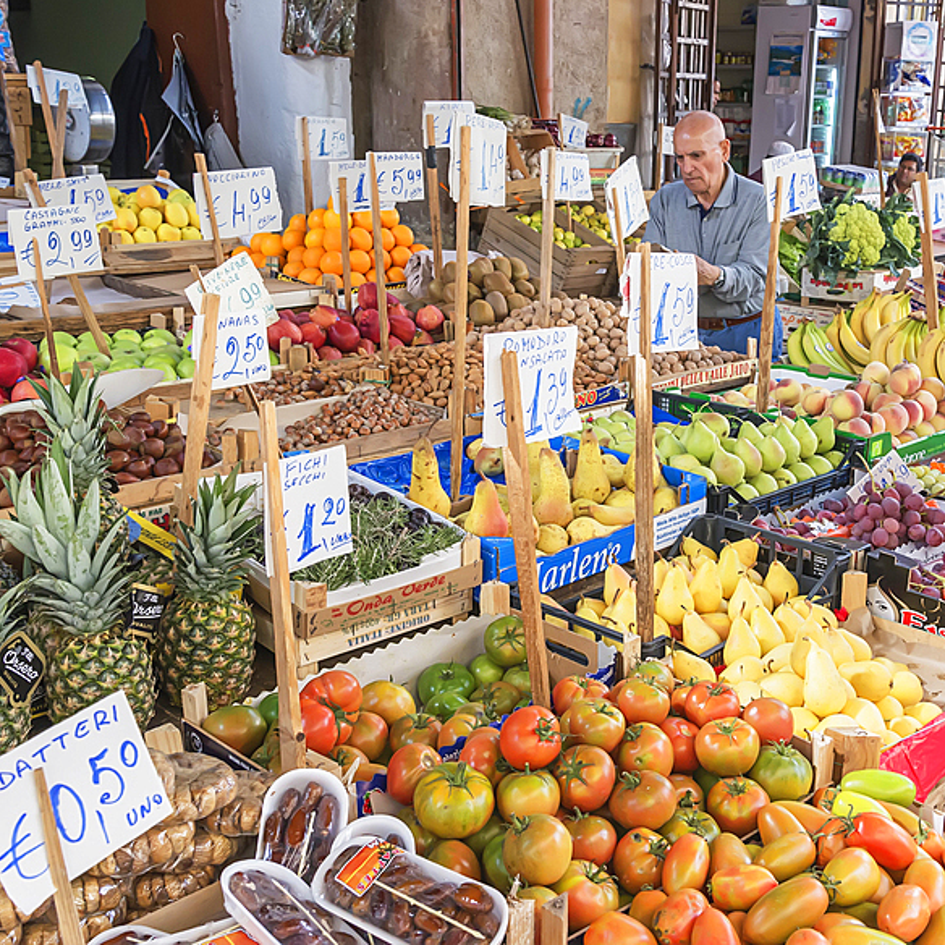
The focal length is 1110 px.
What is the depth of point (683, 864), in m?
1.727
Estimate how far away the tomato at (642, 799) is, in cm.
183.3
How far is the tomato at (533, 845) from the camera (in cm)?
170.2
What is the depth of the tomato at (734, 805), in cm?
187.6
